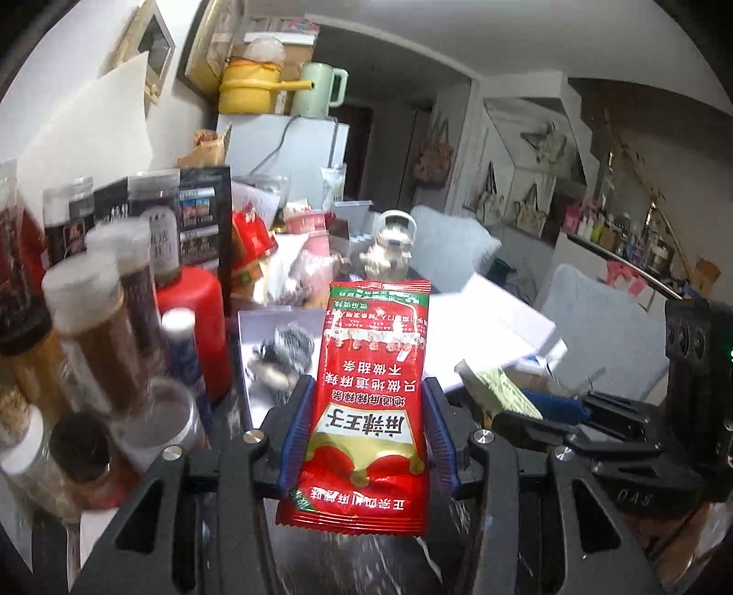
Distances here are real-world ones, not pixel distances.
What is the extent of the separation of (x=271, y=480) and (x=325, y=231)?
523 mm

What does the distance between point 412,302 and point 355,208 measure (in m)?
0.658

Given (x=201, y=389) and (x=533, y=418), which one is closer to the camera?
(x=533, y=418)

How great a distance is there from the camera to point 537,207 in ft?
7.203

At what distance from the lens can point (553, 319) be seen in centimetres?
65.3

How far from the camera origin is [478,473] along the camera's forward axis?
0.066 metres

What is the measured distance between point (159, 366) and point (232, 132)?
0.960 metres

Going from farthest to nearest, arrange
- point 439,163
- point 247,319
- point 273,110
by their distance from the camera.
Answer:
point 439,163
point 273,110
point 247,319

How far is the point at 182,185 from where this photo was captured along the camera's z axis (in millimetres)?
280

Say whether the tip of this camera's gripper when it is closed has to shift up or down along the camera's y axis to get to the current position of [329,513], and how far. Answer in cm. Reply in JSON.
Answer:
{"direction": "down", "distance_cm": 4.0}

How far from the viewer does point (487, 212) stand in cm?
202.0

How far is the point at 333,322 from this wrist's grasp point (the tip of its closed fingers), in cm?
3.3

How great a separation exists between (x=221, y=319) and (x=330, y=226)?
1.391ft

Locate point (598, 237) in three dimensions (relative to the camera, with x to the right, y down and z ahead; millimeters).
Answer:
(1456, -449, 1258)

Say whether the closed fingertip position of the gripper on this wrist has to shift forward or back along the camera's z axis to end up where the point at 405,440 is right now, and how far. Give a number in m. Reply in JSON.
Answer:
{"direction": "back", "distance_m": 0.028}

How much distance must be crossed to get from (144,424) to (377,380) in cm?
18.0

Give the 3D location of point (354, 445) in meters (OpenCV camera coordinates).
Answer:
(-0.004, 0.053, 0.101)

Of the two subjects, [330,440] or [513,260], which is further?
[513,260]

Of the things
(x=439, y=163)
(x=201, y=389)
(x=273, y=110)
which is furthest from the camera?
(x=439, y=163)

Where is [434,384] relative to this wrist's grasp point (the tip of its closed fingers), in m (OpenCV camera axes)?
(0.029, -0.004, -0.018)

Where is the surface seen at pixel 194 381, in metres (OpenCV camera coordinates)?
(-0.171, 0.072, 0.238)

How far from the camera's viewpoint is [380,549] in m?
0.193

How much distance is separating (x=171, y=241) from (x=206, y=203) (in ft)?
0.408

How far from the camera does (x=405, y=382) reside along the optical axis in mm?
119

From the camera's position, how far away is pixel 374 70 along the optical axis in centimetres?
199.0

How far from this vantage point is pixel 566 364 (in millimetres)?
591

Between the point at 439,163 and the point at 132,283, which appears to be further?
the point at 439,163
